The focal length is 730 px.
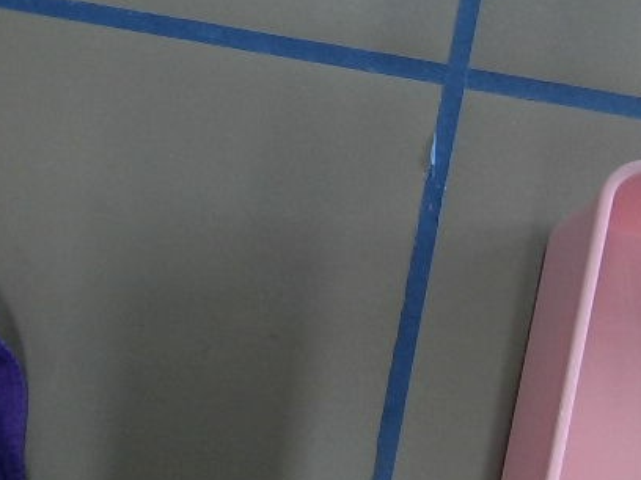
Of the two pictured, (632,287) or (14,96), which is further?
(14,96)

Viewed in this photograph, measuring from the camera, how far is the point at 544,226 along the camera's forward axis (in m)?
0.341

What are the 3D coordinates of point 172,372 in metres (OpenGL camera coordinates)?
(-0.071, -0.064, -0.348)

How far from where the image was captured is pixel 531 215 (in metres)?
0.342

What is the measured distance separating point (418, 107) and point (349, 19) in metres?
0.054

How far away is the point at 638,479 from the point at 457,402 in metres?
0.089

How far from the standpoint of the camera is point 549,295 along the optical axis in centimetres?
30.6

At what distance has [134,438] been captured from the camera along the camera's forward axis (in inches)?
13.68

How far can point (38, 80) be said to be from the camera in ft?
1.184

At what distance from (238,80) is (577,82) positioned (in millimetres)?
162

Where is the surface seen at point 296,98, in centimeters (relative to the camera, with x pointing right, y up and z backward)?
(-1.2, 6.8, -35.2)

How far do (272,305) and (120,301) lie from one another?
7.4cm

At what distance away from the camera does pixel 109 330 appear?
1.153 ft

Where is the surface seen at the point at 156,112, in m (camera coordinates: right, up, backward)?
(-0.080, 0.062, -0.356)

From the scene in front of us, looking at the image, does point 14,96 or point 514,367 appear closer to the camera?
point 514,367

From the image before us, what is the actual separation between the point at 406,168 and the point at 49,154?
173mm

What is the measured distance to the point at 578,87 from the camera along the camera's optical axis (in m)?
0.344

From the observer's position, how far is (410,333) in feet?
1.123

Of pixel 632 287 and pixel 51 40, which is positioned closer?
pixel 632 287

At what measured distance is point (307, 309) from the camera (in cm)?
34.6

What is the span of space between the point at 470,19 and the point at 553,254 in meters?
0.121
